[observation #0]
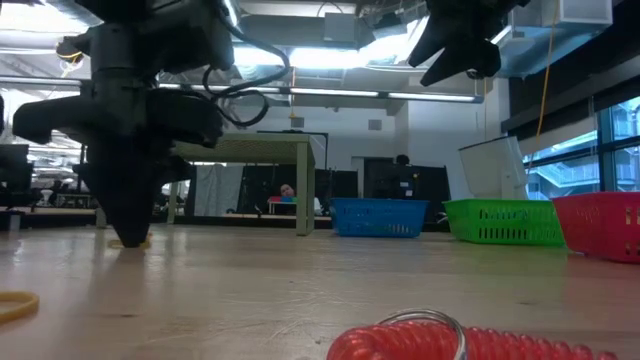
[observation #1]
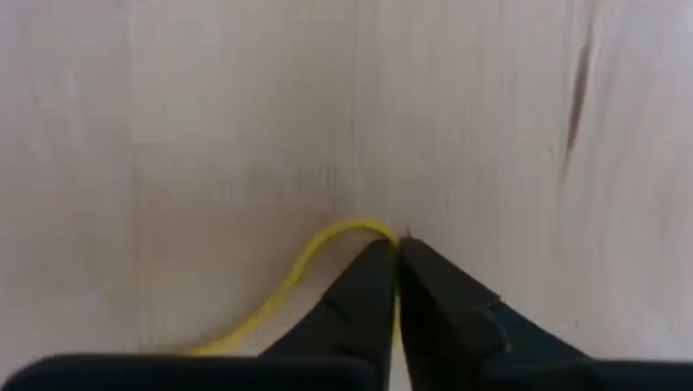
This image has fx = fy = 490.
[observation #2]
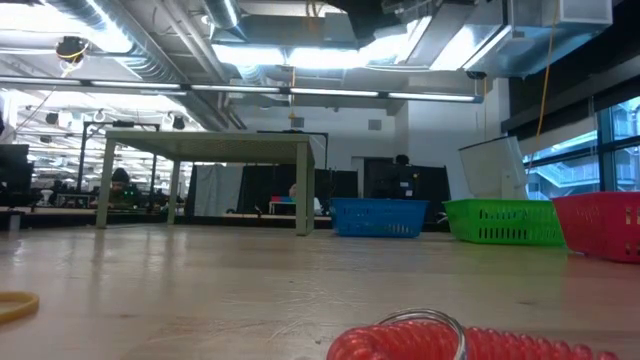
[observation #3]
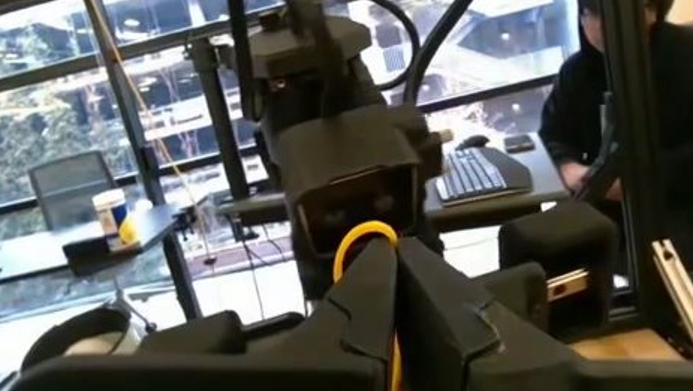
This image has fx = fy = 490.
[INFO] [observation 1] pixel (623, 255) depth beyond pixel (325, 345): 3.9 centimetres
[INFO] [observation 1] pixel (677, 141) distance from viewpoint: 9.6 centimetres
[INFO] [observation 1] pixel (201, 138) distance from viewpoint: 8.9 centimetres
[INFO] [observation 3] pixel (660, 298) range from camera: 58.0 centimetres
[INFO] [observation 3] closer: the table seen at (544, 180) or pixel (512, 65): the table seen at (544, 180)
